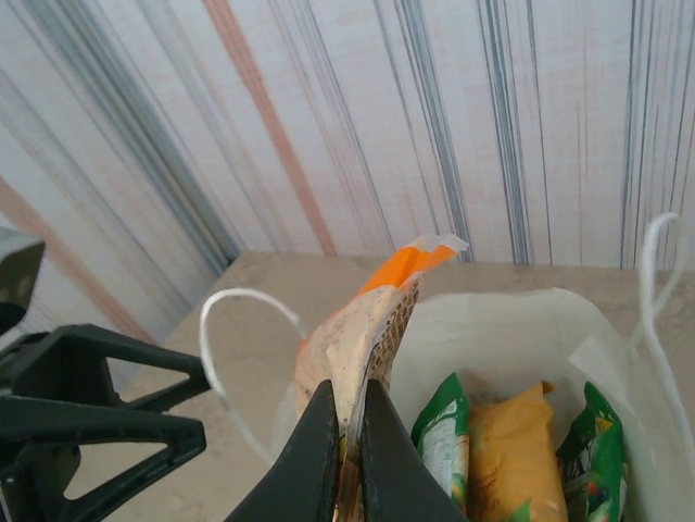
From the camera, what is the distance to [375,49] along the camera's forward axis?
0.527 m

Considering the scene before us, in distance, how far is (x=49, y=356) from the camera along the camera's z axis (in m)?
0.205

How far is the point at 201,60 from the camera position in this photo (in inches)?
25.95

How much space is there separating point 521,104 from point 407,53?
0.148m

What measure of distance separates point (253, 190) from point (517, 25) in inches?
20.70

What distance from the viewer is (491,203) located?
0.599 metres

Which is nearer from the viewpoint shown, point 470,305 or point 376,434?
point 376,434

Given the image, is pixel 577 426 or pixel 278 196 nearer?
pixel 577 426

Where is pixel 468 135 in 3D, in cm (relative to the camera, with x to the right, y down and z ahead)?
(15.9, -15.8, 54.8)

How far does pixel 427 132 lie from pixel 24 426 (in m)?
0.526

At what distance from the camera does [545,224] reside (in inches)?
22.93

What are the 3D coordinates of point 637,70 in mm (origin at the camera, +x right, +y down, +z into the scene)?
(292, -187, 422)

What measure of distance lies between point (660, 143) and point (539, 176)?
128 millimetres

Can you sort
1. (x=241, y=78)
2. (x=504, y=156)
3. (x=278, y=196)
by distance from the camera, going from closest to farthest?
(x=504, y=156), (x=241, y=78), (x=278, y=196)

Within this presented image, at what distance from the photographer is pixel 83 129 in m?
0.733

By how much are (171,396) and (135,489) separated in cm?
6.8

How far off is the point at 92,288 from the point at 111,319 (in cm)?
6.8

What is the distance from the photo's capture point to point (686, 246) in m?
0.514

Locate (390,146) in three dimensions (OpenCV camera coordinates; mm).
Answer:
(65, -160, 612)

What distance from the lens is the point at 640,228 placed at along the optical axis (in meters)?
0.527

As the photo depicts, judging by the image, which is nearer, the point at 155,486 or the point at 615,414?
the point at 615,414

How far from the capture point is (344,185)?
70.2cm

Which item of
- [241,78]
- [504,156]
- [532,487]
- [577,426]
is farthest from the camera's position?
[241,78]
